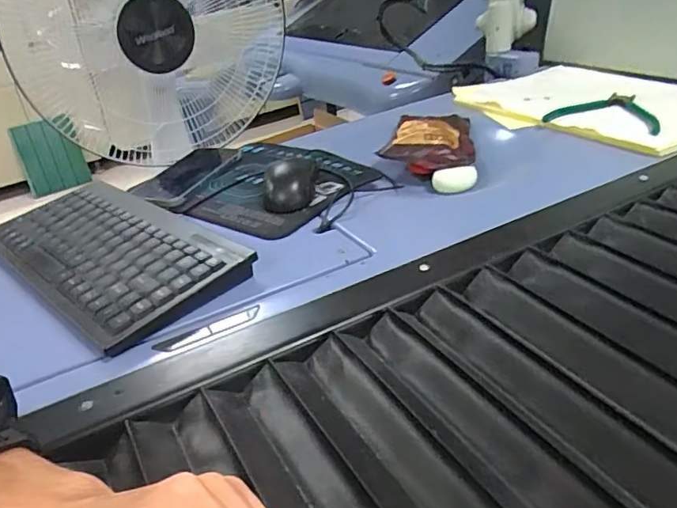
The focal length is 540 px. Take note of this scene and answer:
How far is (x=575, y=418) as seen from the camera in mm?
322

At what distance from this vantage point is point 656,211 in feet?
1.69

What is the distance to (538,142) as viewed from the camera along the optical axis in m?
0.68

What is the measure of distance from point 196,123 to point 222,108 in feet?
0.19

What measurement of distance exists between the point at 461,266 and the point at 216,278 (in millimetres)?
204

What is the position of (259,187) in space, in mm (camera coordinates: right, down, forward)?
(-92, -77, 616)

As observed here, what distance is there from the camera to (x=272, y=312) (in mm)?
422

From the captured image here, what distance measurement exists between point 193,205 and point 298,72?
139.5 cm

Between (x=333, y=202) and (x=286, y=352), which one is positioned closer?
(x=286, y=352)

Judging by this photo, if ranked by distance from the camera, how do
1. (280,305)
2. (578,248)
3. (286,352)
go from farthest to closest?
(578,248) > (280,305) > (286,352)

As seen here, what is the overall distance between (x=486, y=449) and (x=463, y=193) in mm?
332

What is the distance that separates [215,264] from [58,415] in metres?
0.16

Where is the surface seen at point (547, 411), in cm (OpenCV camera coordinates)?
(12.3, 9.3, 33.2)

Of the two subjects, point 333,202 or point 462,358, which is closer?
point 462,358

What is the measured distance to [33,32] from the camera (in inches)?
32.06

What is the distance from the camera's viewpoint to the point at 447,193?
607mm

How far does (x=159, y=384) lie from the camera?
358mm

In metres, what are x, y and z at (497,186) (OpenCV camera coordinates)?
(0.169, -0.073, 0.597)

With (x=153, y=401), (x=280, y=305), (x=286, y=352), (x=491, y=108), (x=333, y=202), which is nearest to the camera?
(x=153, y=401)

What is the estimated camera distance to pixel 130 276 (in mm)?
431

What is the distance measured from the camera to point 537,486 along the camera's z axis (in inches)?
11.90

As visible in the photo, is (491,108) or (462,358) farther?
(491,108)

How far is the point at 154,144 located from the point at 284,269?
691mm
